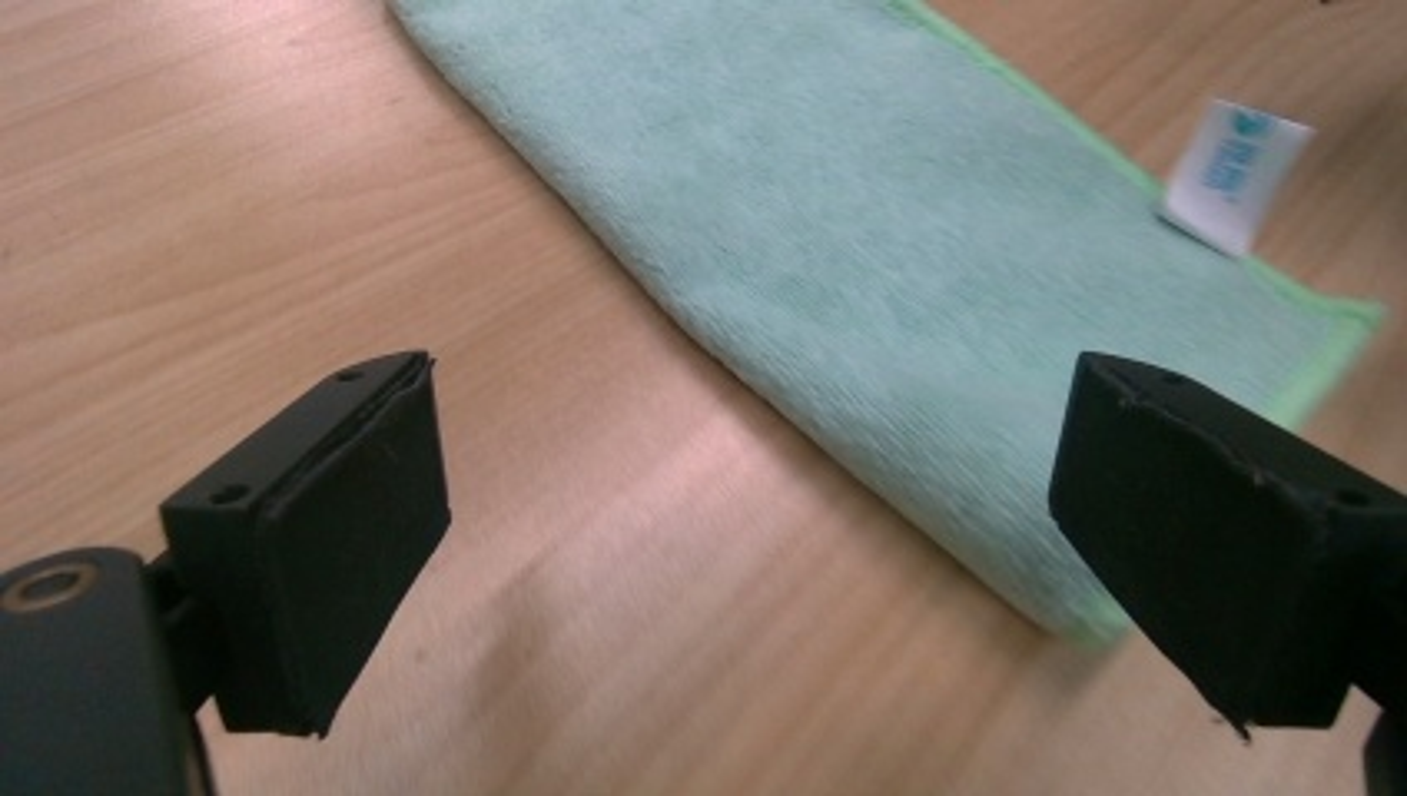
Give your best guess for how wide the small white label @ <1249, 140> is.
21mm
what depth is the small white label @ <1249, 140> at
160mm
